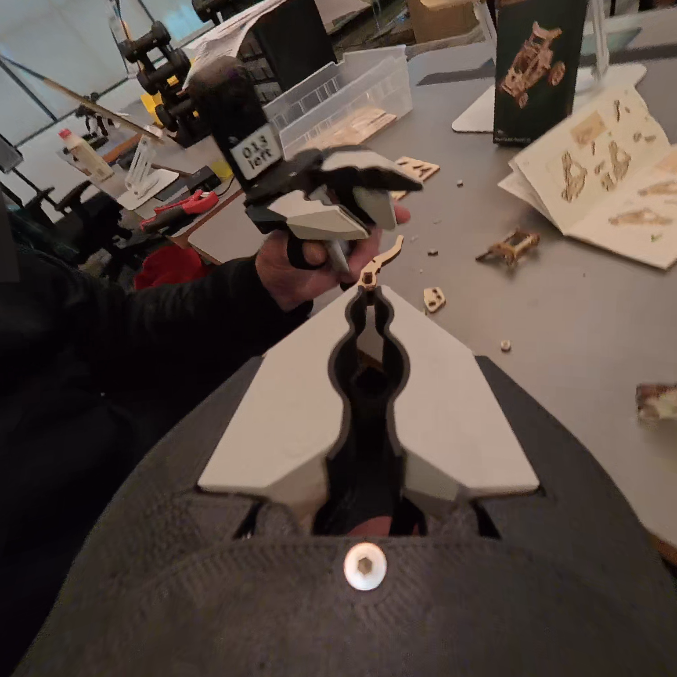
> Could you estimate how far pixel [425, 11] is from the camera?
I'd say 2901 mm.
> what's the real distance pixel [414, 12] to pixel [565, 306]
3964 mm or so.
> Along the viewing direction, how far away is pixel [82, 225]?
Roughly 2022 mm.
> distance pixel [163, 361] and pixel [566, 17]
roughly 565 mm
